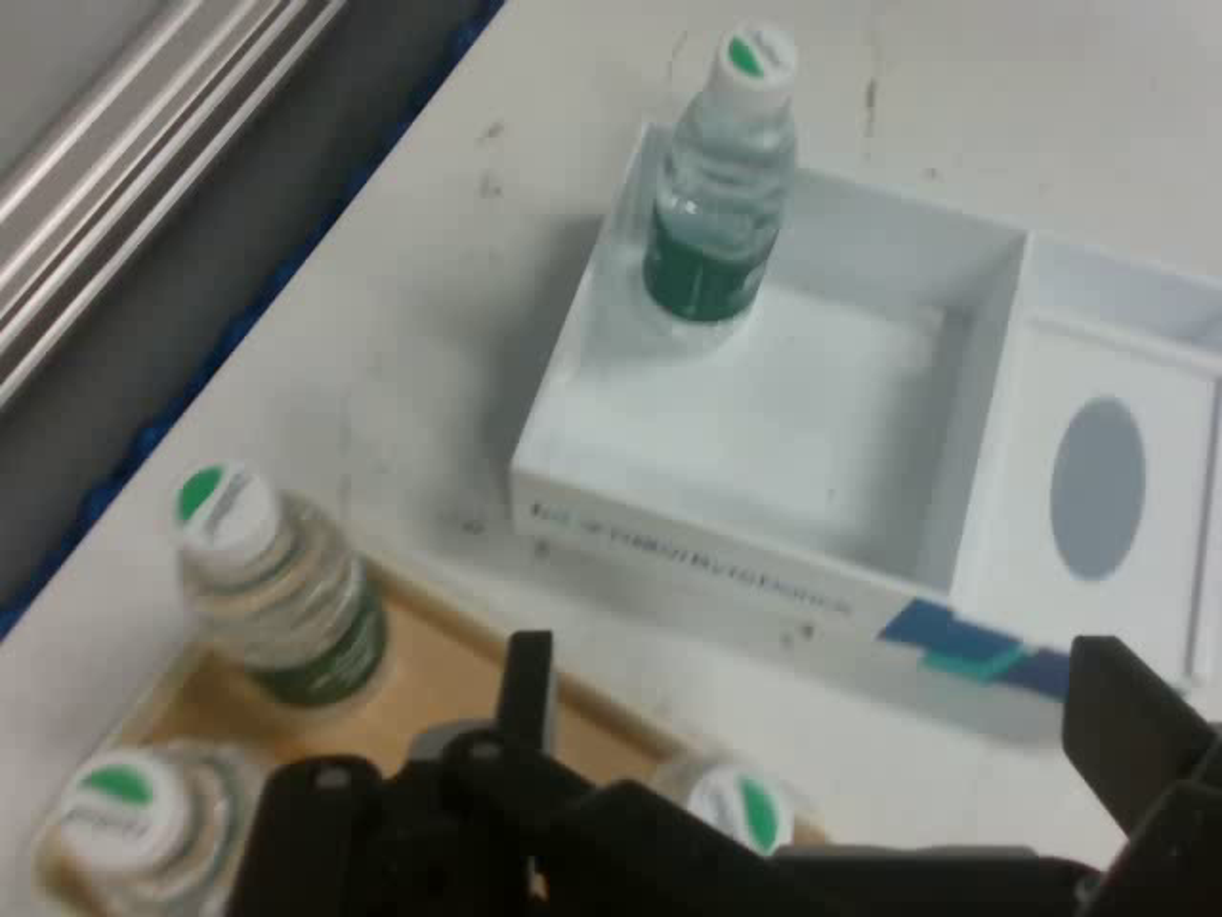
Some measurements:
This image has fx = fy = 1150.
Query: What does the cap at (125, 807) measure across? In centimetres, please. Number only.
Result: 3.6
